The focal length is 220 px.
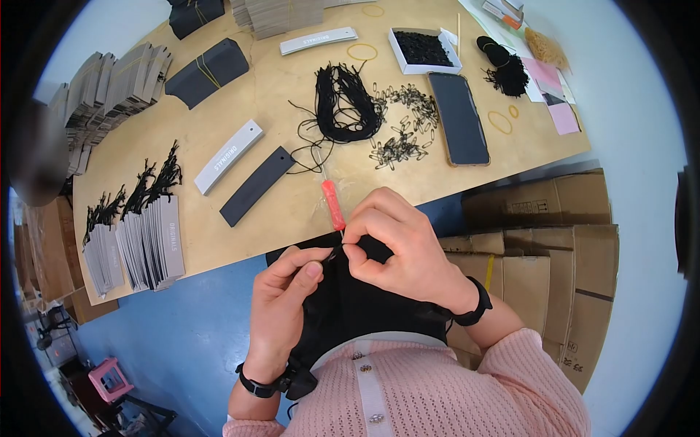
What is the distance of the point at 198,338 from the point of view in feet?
3.346

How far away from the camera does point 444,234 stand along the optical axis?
1.041m

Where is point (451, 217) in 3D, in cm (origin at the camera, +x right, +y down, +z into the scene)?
(50.5, -3.3, 105.3)

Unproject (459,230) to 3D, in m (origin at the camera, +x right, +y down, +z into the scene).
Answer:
(0.540, 0.033, 1.036)

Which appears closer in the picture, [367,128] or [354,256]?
[354,256]

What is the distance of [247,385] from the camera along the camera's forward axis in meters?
0.211

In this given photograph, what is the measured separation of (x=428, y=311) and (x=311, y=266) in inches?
6.56

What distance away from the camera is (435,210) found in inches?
42.34

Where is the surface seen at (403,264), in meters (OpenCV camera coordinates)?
(0.045, 0.035, 0.187)

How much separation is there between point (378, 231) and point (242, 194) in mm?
201

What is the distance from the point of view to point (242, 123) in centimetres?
29.0

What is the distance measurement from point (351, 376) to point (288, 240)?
0.198 meters

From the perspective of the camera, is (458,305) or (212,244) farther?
(212,244)

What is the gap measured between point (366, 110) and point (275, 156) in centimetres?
14.1

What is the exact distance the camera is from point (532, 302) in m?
0.532

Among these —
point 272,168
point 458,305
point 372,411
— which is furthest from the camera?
point 272,168

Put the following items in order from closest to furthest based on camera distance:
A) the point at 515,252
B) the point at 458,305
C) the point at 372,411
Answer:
the point at 372,411 → the point at 458,305 → the point at 515,252

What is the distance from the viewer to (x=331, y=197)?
0.285 m

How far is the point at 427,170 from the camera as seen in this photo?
294 millimetres

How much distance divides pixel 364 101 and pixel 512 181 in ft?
2.691

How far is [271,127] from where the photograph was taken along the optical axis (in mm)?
289

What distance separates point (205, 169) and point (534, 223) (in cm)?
97.1
